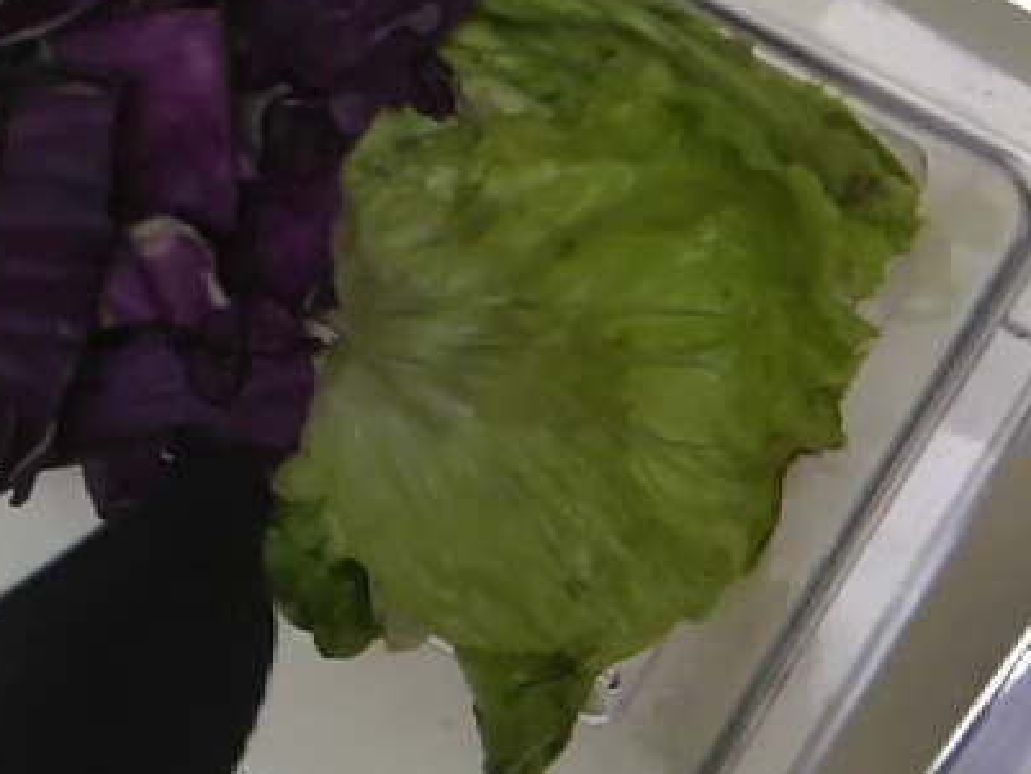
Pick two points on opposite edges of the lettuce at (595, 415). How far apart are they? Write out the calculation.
Real span ≈ 7.6 cm
Edges: (335, 268), (778, 519)
Apparent span = √((778 − 335)² + (519 − 268)²) = 509 px
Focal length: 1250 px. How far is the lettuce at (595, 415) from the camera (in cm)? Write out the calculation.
Distance = focal length × real span / apparent span = 1250 × 7.6 / 509 = 18.7 cm
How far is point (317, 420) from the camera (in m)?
0.184
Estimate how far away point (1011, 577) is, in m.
0.215
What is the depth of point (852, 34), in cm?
20.1
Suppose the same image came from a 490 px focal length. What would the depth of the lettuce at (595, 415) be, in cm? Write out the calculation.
Distance = focal length × real span / apparent span = 490 × 7.6 / 509 = 7.3 cm
